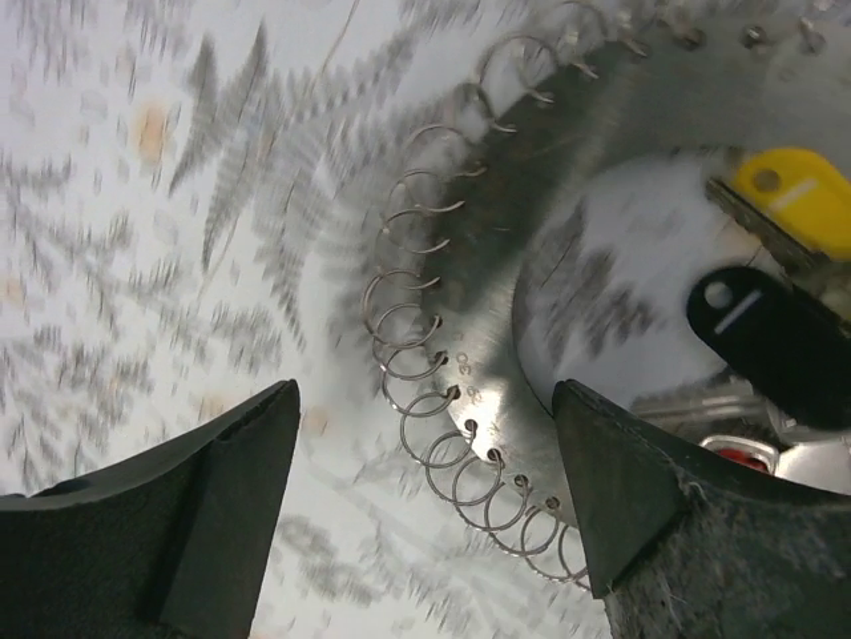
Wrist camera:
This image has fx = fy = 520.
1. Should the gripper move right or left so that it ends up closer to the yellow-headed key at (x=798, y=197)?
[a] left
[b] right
b
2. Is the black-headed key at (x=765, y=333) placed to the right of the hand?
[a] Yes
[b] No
a
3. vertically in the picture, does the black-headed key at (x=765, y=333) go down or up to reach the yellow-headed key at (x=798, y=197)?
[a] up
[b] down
a
